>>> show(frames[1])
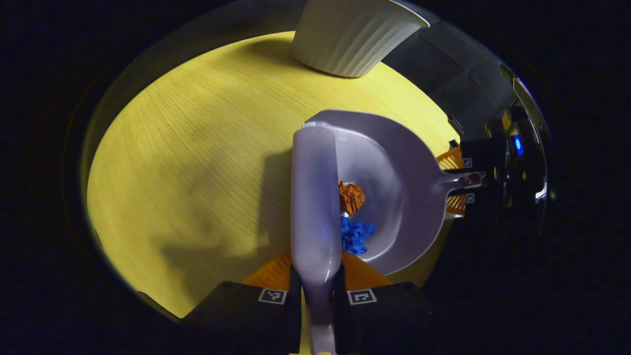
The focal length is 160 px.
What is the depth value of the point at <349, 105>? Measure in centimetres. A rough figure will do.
20
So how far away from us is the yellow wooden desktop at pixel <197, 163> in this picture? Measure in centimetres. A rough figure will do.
12
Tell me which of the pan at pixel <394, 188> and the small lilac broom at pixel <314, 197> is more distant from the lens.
pan
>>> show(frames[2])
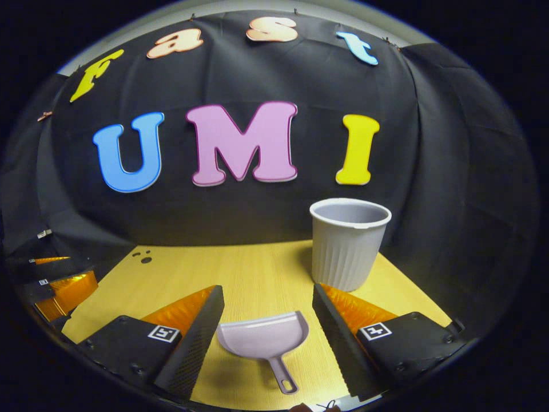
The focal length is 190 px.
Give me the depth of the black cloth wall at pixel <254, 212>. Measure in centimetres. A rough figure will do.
59
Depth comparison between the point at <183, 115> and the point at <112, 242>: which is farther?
point at <112, 242>
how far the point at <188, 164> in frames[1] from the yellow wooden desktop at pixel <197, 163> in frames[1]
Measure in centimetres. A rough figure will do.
1
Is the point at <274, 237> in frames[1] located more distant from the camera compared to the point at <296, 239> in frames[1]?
yes
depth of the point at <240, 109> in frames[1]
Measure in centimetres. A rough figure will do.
15
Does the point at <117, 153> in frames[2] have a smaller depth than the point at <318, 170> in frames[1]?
no
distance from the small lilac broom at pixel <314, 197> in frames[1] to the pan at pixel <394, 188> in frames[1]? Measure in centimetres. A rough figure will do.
11
